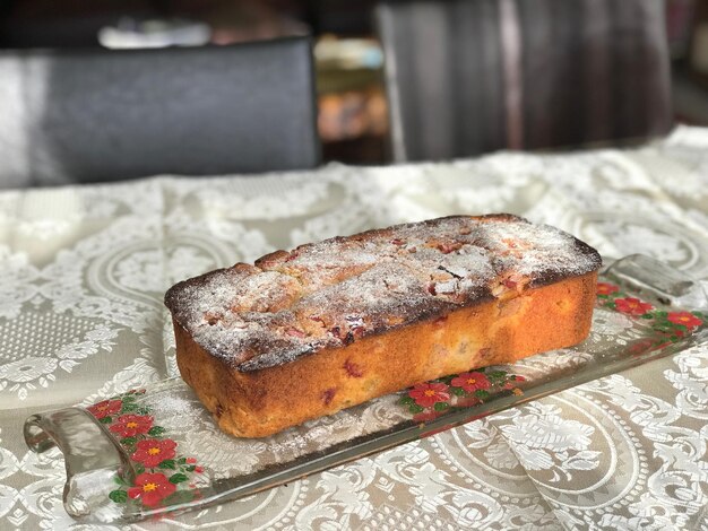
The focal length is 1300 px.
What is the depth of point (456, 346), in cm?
78.0
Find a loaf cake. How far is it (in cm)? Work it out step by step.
Position in the image: (376, 316)
Edges: (179, 357), (599, 266)
Size in the image = √((599 - 179)² + (357 - 266)²) = 430 px
True size ≈ 25.5 cm
Depth = focal length · true size / size in the image = 1300 · 25.5 / 430 = 77.1 cm
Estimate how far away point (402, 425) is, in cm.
73.7
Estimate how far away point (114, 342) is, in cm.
85.5
